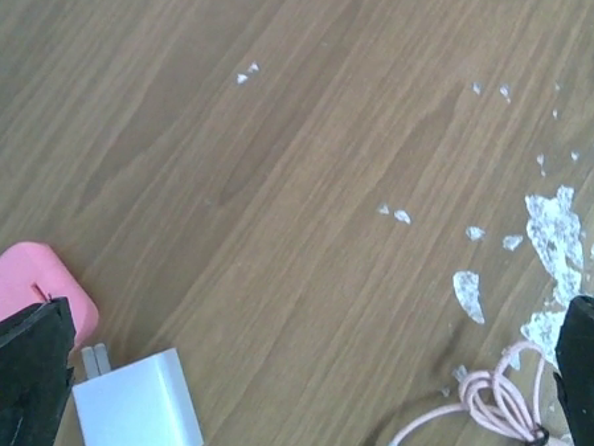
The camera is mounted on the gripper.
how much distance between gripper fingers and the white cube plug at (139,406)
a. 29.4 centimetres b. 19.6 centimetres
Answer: b. 19.6 centimetres
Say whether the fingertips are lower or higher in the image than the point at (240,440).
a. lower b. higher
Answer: b. higher
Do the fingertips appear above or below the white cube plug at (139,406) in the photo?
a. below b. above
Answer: b. above
